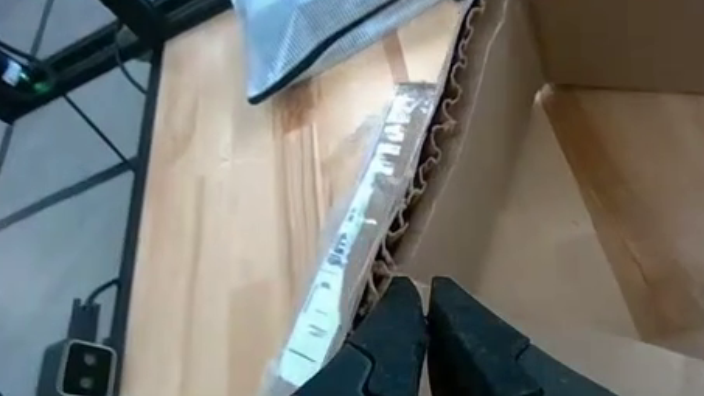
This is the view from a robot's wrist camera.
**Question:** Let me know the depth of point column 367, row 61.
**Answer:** Around 472 mm

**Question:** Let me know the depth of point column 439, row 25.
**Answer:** Around 450 mm

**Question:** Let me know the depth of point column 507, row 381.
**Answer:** Around 61 mm

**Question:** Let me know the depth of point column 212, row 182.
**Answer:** Around 490 mm

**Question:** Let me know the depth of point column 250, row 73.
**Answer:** Around 491 mm

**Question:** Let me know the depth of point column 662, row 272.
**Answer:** Around 270 mm

